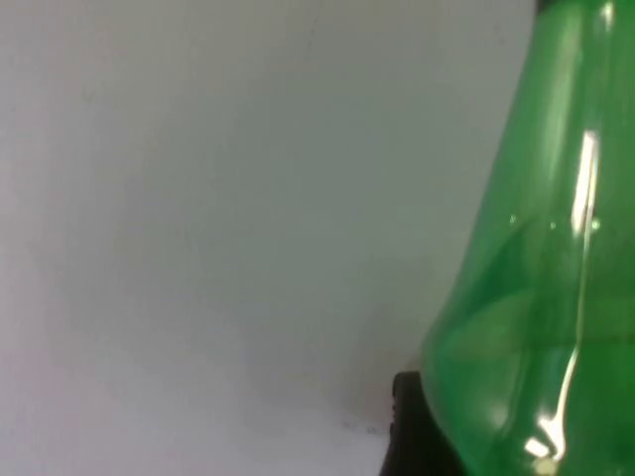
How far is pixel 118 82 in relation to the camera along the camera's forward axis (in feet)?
0.364

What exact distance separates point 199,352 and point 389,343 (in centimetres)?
3.9

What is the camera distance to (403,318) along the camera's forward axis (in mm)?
123

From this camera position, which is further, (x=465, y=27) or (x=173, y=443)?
(x=173, y=443)

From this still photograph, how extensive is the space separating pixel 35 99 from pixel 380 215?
0.219 ft

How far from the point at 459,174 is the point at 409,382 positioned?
1.55 inches

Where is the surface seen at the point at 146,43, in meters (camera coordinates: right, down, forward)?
(-0.031, -0.037, 0.109)

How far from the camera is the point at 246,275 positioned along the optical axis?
4.78 inches

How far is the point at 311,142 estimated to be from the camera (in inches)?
4.52

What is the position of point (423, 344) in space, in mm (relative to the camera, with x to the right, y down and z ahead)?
(21, 19, 124)

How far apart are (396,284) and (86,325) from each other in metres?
0.063

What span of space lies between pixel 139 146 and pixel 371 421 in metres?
0.074

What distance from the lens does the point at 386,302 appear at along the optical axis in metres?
0.123

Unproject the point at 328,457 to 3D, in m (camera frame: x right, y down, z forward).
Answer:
(0.002, 0.045, 0.133)

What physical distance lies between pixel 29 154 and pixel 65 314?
3.2cm

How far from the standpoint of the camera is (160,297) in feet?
0.401

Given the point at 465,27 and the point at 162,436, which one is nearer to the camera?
the point at 465,27

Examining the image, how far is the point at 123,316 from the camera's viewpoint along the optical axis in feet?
0.403

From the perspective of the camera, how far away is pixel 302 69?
0.365 feet

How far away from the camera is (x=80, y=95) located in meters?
0.111
